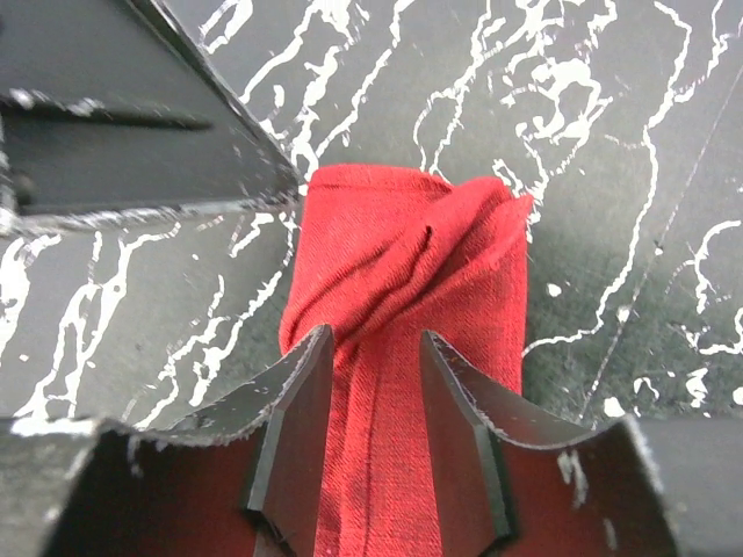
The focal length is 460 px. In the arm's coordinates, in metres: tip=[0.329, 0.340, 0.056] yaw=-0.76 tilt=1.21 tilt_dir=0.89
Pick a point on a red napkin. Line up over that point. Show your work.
Red napkin: pixel (406, 254)
Going straight down, the gripper lands at: (384, 354)
Offset right in the picture ≈ 0.011 m
Offset up in the picture ≈ 0.033 m
Picture right, in the arm's axes = (cos(yaw), sin(yaw)) = (cos(-0.76), sin(-0.76)) = (0.725, -0.689)
Picture up, in the arm's axes = (-sin(yaw), cos(yaw)) = (0.689, 0.725)
Move = offset right × picture right + offset up × picture up = 0.011 × (0.725, -0.689) + 0.033 × (0.689, 0.725) = (0.031, 0.016) m
New position = tip + move = (0.329, 0.340) + (0.031, 0.016) = (0.360, 0.356) m
Distance to move = √(0.031² + 0.016²) = 0.035 m
Already lined up (within 0.02 m)? 0.035 ≥ 0.02, so no
